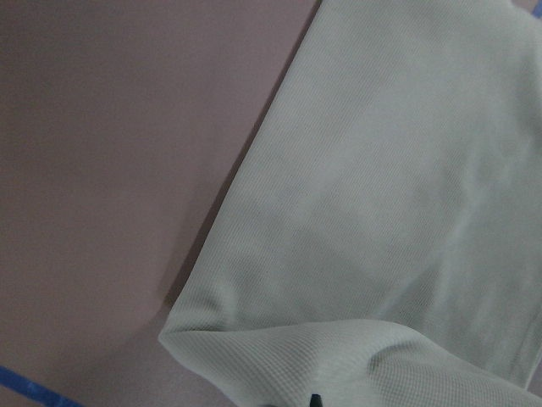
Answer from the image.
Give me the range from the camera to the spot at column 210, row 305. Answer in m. 0.253m
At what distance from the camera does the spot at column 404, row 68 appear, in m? 0.288m
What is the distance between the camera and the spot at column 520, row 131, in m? 0.318m
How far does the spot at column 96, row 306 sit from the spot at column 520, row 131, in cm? 34.3cm
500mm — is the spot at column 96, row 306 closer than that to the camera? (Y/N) Y
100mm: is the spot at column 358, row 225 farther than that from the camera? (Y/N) Y
